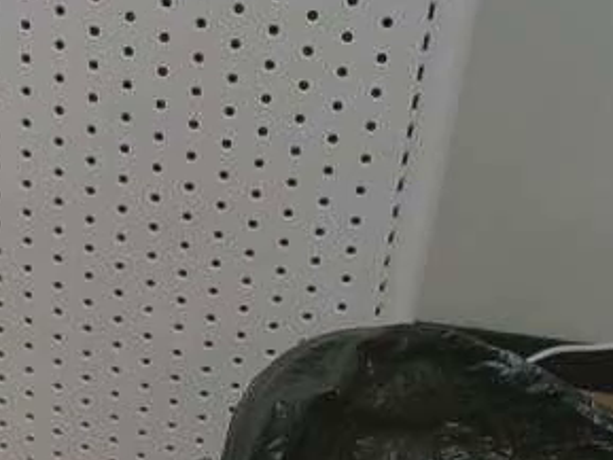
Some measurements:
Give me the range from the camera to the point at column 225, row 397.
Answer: 17.8 inches
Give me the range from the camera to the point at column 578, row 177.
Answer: 37.7 inches
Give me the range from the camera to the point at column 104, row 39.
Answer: 15.3 inches
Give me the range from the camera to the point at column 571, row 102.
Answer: 36.6 inches
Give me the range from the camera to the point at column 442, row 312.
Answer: 40.2 inches
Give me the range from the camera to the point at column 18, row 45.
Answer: 15.3 inches
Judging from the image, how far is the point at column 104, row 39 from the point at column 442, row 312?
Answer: 27.9 inches
